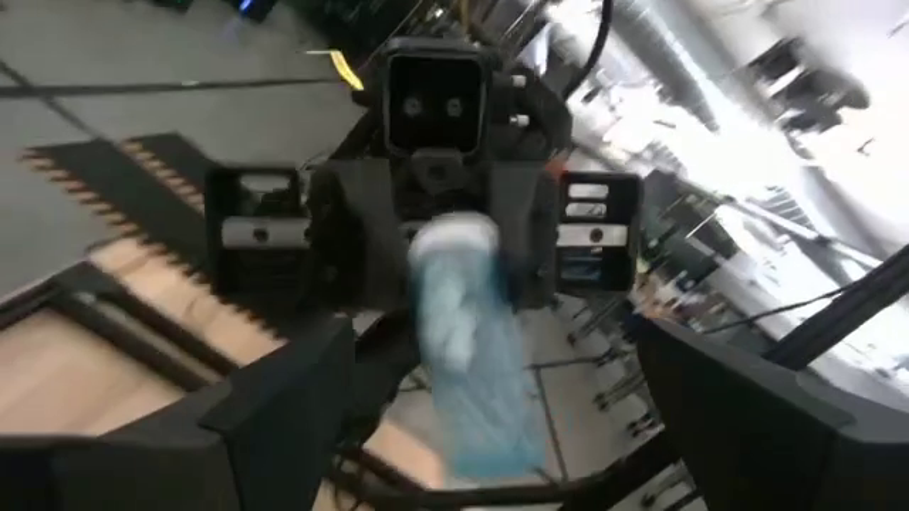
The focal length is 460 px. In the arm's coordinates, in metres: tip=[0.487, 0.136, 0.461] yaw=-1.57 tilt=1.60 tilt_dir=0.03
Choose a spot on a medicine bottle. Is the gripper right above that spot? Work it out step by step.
Medicine bottle: at (469, 361)
Where the gripper would land: (446, 392)
Gap right in the picture ≈ 0.003 m
Gap up in the picture ≈ 0.010 m
Picture right, in the arm's axes = (cos(yaw), sin(yaw)) = (cos(-1.57), sin(-1.57)) = (0.001, -1.000)
Picture up, in the arm's axes = (-sin(yaw), cos(yaw)) = (1.000, 0.001)
Move = gap right * picture right + gap up * picture up = 0.003 * (0.001, -1.000) + 0.010 * (1.000, 0.001) = (0.010, -0.003) m
New position = tip + move = (0.487, 0.136) + (0.010, -0.003) = (0.497, 0.133) m
Distance to move = sqrt(0.010^2 + (-0.003)^2) = 0.010 m
Lined up (within 0.02 m)? 0.010 < 0.02, so yes
